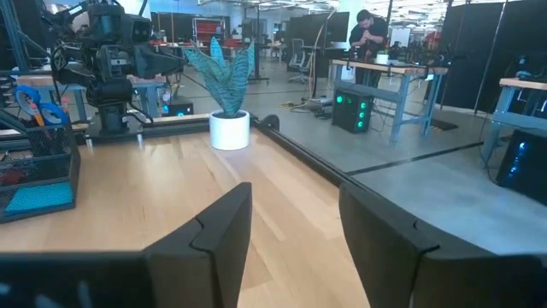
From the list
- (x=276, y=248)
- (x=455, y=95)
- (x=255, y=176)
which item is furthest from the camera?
(x=455, y=95)

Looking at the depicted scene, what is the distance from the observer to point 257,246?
0.35m

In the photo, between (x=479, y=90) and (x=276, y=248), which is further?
(x=479, y=90)

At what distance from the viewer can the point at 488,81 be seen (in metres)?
3.95

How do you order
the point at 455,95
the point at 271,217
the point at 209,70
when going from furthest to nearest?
the point at 455,95, the point at 209,70, the point at 271,217

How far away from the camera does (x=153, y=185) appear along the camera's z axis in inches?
19.14

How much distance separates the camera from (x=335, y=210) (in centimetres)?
43.9

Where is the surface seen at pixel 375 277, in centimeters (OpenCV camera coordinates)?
(2.9, 3.5, 7.8)

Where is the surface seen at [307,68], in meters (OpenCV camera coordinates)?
(0.567, -1.420, 4.644)

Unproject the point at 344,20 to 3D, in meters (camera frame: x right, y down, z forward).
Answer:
(1.070, -1.999, 4.133)

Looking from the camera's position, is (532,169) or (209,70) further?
(532,169)

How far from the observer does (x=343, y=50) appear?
4.21 m

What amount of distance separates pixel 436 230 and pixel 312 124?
3.85 meters

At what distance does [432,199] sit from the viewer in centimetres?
215.6

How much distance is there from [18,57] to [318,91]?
382.9 centimetres

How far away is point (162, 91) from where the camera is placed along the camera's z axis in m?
2.33

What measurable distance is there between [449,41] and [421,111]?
4.074 ft

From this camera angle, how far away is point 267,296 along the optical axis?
0.28 metres

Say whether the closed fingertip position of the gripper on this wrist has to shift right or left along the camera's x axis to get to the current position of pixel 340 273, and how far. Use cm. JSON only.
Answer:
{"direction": "right", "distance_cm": 6.6}

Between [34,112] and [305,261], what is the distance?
463 millimetres

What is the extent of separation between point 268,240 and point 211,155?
30.4 cm

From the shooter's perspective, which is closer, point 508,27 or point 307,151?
point 307,151

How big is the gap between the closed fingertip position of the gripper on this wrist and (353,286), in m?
0.24

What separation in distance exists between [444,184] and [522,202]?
0.55m

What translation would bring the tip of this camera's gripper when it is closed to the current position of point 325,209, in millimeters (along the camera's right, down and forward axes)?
(72, 69, 331)

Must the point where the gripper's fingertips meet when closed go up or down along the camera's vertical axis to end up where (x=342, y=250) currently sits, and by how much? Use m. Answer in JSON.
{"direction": "down", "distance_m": 0.104}

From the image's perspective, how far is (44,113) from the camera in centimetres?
43.1
